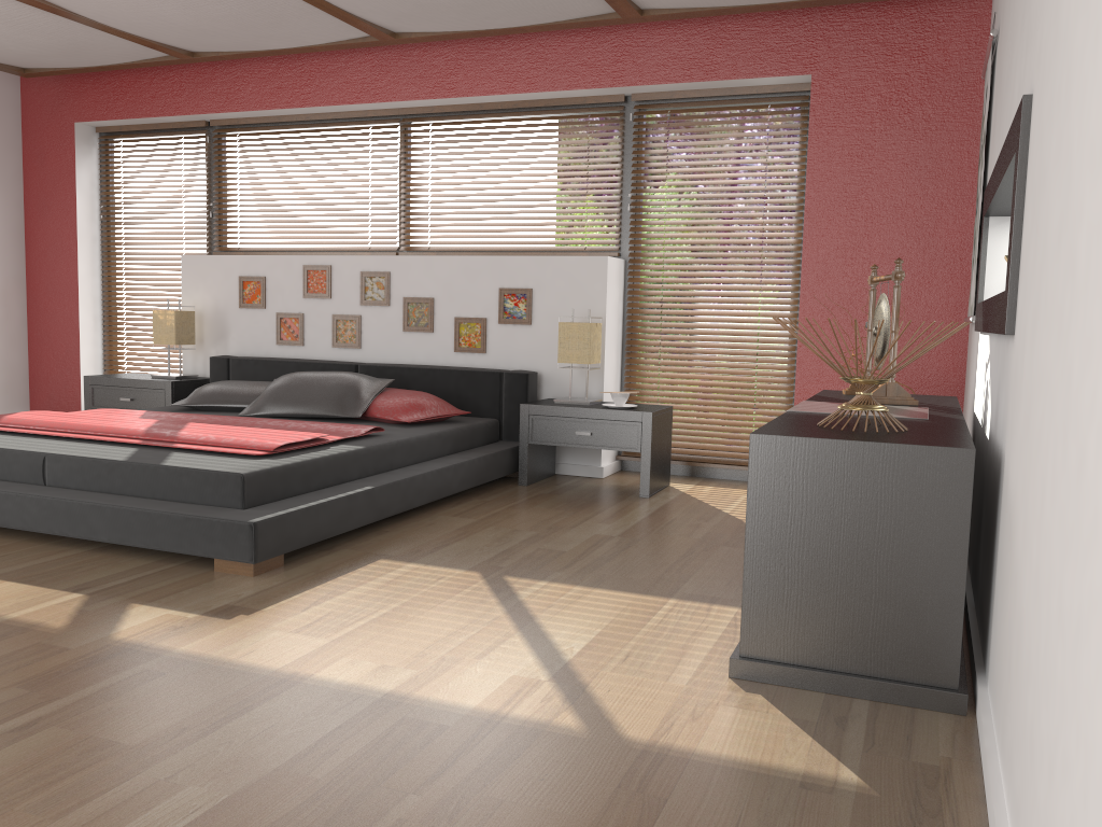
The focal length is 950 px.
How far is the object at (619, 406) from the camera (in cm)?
483.1
